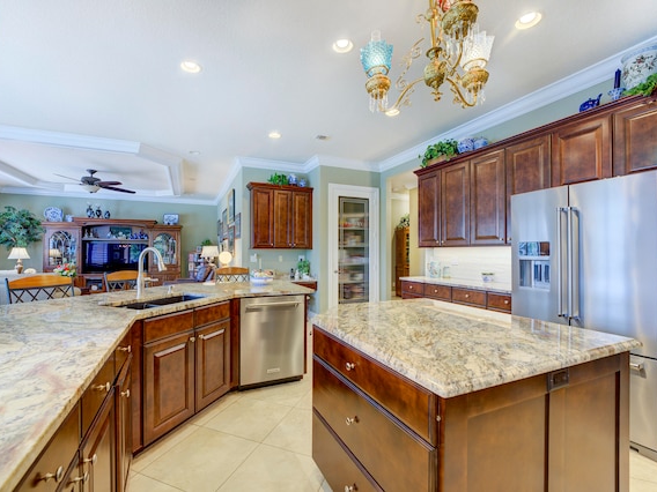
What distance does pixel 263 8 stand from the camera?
6.49 ft

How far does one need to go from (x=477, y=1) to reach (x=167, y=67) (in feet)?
7.88

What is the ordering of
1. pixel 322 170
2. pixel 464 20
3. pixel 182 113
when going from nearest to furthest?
1. pixel 464 20
2. pixel 182 113
3. pixel 322 170

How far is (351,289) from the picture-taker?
538 centimetres

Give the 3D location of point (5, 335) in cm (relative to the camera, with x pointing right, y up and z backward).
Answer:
(-131, -36, -120)

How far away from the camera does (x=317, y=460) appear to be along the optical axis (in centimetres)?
163

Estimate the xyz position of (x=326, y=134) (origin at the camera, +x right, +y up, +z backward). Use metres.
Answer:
(-0.03, 1.49, -4.10)

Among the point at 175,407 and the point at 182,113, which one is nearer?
the point at 175,407

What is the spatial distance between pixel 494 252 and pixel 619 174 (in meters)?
1.45

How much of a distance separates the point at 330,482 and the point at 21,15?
3425 millimetres

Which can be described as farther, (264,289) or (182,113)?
(182,113)

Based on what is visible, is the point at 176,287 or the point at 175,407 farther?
the point at 176,287

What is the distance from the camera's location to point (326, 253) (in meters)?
5.10

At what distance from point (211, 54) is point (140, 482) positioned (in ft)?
9.65

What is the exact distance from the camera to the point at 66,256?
7.28 meters

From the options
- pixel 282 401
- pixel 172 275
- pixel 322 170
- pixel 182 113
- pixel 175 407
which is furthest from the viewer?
pixel 172 275

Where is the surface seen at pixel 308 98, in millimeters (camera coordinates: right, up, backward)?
(-215, 1514, -3147)

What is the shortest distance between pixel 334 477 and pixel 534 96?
12.1 ft

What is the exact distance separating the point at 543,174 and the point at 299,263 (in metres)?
3.66

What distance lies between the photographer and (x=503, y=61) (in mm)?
2587

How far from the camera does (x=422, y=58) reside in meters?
2.52

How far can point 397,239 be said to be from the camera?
26.0ft

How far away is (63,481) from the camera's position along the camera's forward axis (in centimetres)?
75
